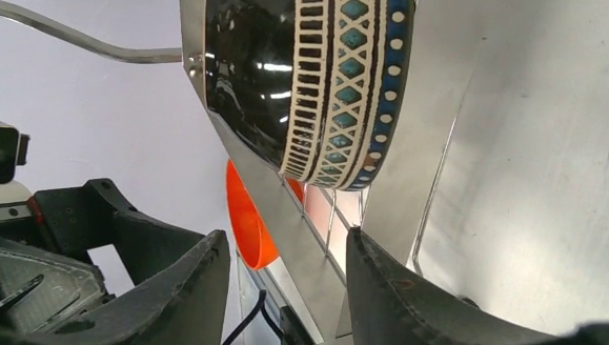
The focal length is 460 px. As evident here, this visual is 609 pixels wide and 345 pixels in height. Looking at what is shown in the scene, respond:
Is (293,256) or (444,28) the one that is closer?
(444,28)

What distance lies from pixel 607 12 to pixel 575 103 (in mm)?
33

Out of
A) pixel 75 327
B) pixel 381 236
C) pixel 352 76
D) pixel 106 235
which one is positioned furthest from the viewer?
pixel 106 235

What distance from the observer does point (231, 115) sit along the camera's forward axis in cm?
16.0

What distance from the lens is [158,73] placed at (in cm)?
58.9

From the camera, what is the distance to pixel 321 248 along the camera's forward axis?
28.7cm

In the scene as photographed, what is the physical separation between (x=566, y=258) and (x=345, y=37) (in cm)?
13.3

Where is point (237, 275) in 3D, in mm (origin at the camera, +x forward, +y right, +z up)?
(758, -114, -173)

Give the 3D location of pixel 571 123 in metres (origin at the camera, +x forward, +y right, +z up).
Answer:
(0.177, 0.103, 0.019)

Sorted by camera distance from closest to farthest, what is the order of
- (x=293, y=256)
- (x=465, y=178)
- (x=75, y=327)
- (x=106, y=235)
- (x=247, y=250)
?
(x=75, y=327)
(x=465, y=178)
(x=293, y=256)
(x=106, y=235)
(x=247, y=250)

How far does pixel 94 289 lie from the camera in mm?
213

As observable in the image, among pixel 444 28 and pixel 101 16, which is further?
pixel 101 16

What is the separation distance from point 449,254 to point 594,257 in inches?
3.37

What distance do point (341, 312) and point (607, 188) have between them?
129 mm

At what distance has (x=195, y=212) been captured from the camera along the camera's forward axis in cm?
68.7

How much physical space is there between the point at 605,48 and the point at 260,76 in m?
0.121

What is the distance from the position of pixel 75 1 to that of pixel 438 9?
509mm

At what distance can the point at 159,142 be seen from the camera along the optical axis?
624 millimetres

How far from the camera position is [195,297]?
92 millimetres

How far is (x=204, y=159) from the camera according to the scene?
662 mm

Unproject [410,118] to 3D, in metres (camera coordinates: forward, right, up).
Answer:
(0.160, 0.037, 0.019)

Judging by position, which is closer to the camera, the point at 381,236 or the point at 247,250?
the point at 381,236

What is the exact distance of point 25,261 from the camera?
21.9cm
